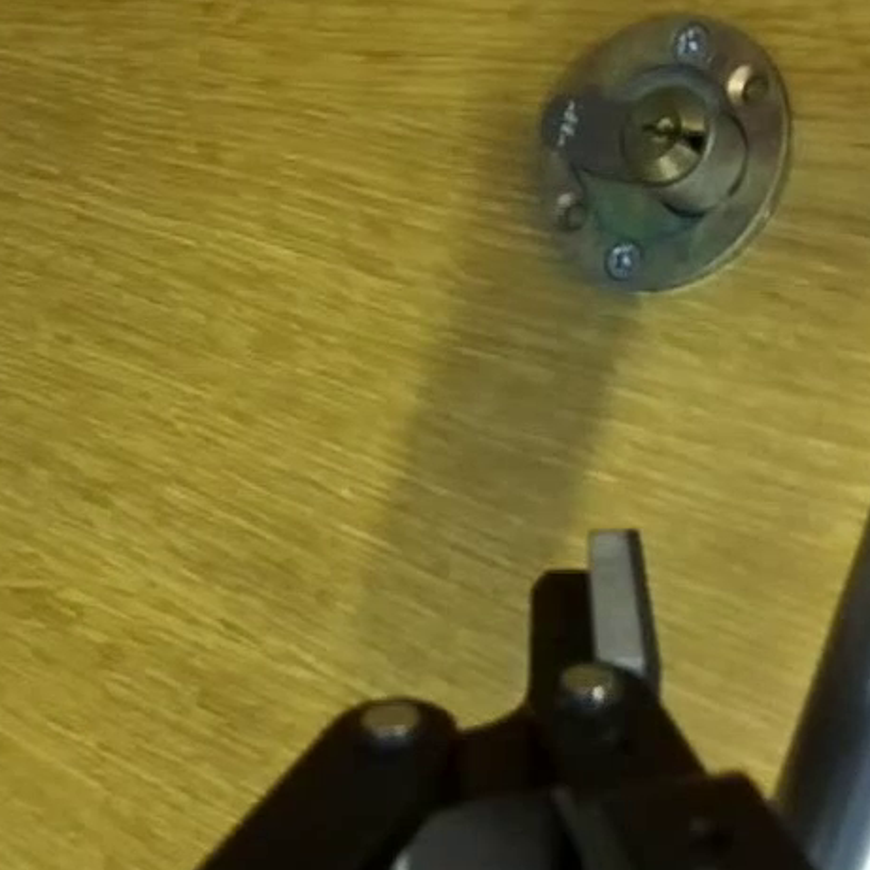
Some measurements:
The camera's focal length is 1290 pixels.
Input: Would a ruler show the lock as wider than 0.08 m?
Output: nope
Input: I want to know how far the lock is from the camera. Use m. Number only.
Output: 0.206
